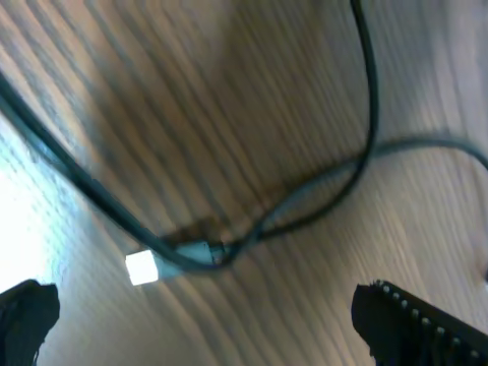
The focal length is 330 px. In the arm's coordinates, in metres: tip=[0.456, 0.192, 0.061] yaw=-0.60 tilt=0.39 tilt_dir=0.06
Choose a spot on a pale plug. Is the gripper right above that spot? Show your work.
Pale plug: at (142, 266)
Going straight down, the gripper lands at: (162, 224)
Gap right in the picture ≈ -0.010 m
Gap up in the picture ≈ -0.020 m
Picture right, in the arm's axes = (cos(yaw), sin(yaw)) = (cos(-0.60), sin(-0.60)) = (0.825, -0.565)
Picture up, in the arm's axes = (-sin(yaw), cos(yaw)) = (0.565, 0.825)
Move = gap right × picture right + gap up × picture up = -0.010 × (0.825, -0.565) + (-0.020) × (0.565, 0.825) = (-0.020, -0.011) m
New position = tip + move = (0.456, 0.192) + (-0.020, -0.011) = (0.436, 0.181) m
Distance to move = √((-0.020)² + (-0.011)²) = 0.023 m
Lined up (within 0.02 m)? 0.023 ≥ 0.02, so no
